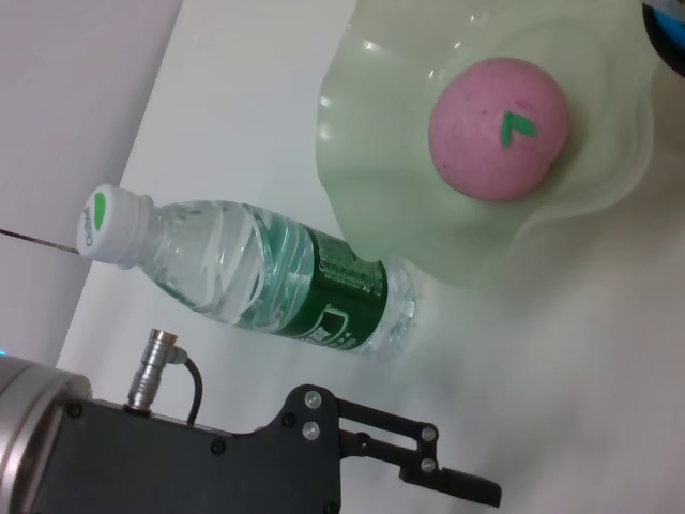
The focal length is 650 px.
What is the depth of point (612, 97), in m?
0.31
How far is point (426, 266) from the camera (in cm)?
30.1
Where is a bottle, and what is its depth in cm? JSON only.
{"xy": [241, 265], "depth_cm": 29.2}
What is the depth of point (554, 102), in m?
0.30
